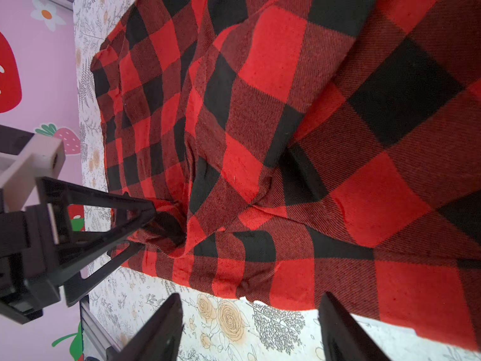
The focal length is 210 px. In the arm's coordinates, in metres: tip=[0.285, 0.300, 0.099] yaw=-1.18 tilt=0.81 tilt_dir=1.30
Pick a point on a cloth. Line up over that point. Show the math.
Cloth: at (340, 157)
Going straight down, the gripper lands at: (313, 260)
Offset right in the image ≈ 0.019 m
Offset up in the image ≈ 0.066 m
Image right, in the arm's axes = (cos(yaw), sin(yaw)) = (cos(-1.18), sin(-1.18)) = (0.381, -0.925)
Image up, in the arm's axes = (-sin(yaw), cos(yaw)) = (0.925, 0.381)
Move = offset right × image right + offset up × image up = 0.019 × (0.381, -0.925) + 0.066 × (0.925, 0.381) = (0.068, 0.008) m
New position = tip + move = (0.285, 0.300) + (0.068, 0.008) = (0.353, 0.308) m
Distance to move = √(0.068² + 0.008²) = 0.068 m
Already lined up (within 0.02 m)? 0.068 ≥ 0.02, so no
